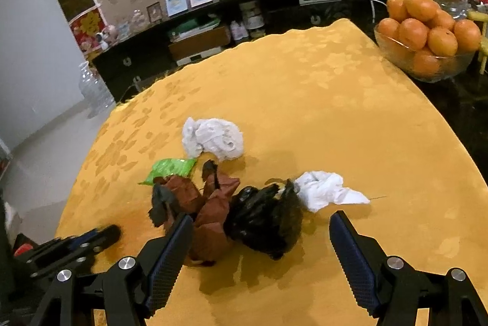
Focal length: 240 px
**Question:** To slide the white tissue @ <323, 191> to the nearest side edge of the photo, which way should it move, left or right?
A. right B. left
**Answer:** A

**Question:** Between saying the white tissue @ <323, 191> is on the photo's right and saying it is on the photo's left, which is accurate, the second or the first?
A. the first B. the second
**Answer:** A

